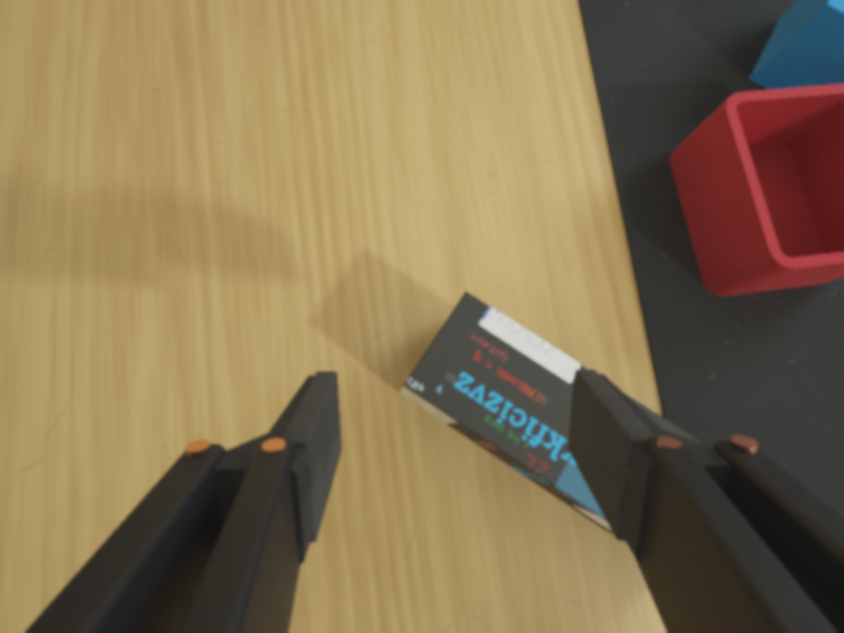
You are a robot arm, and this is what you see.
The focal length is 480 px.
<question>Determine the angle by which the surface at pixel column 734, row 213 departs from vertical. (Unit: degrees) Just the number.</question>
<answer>0</answer>
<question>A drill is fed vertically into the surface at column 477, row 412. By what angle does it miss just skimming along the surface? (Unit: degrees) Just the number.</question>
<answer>90</answer>
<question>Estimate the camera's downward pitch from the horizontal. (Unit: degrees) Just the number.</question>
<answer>77</answer>
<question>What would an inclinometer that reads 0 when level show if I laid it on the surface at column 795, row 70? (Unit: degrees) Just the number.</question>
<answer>90</answer>
